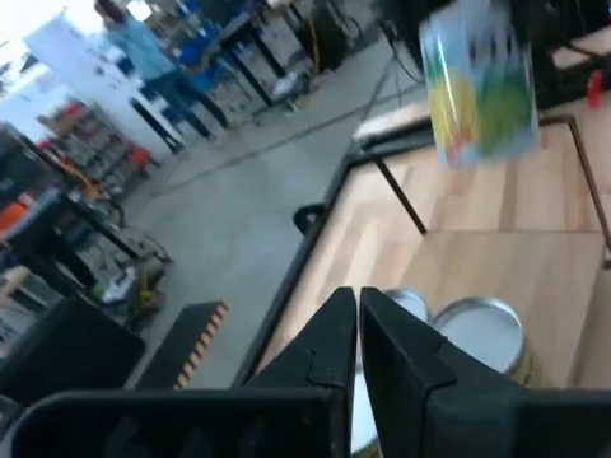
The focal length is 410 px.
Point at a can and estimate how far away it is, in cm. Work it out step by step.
Position in the image: (477, 322)
Endpoints: (450, 304), (533, 359)
Size in pixels = √((533 - 450)² + (359 - 304)²) = 100 px
Real size ≈ 6.6 cm
Depth = focal length × real size / size in pixels = 410 × 6.6 / 100 = 27.1 cm
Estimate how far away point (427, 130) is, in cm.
77.5
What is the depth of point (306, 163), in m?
3.333
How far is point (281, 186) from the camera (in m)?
3.303
